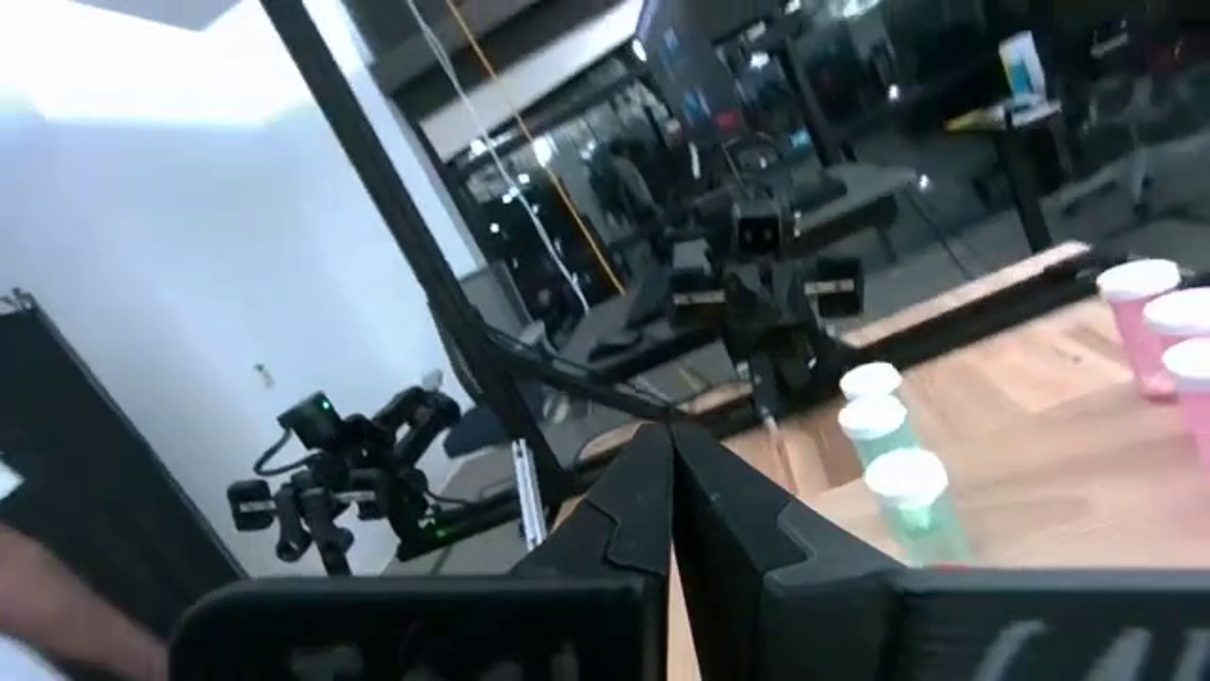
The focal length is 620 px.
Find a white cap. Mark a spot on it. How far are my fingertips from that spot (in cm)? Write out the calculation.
Where the fingertips would meet: pixel (676, 444), depth ≈ 10.9 cm
White cap: pixel (876, 379), depth ≈ 29.8 cm
Ahead = object depth − fingertip depth = 29.8 − 10.9 = 18.9 cm
Right of the fingertips ≈ 11.6 cm
Down from the fingertips ≈ 0.0 cm
Straight-line distance = √(ahead² + right² + down²) = √(18.9² + 11.6² + 0.0²) = 22.2 cm
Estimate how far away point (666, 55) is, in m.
1.24
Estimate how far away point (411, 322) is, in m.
3.51
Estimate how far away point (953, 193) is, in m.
3.46
